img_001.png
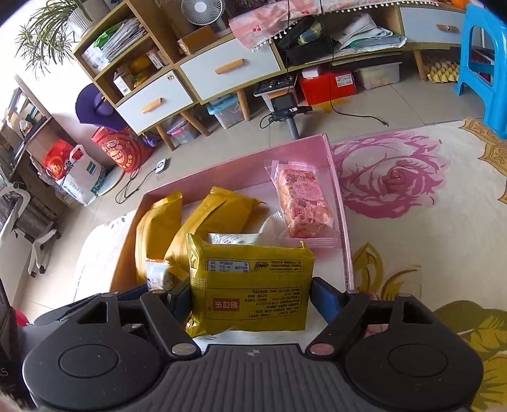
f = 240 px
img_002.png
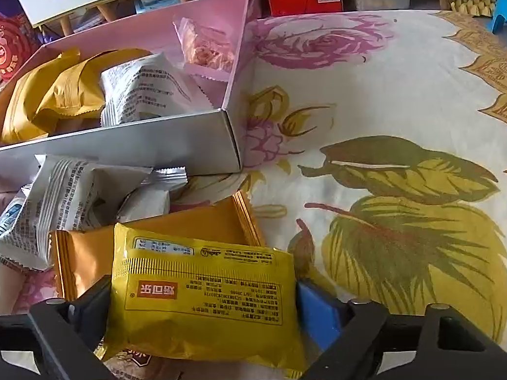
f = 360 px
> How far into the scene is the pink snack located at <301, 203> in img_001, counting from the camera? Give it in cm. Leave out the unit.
19.6
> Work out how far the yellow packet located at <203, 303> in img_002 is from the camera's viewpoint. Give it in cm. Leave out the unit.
11.6
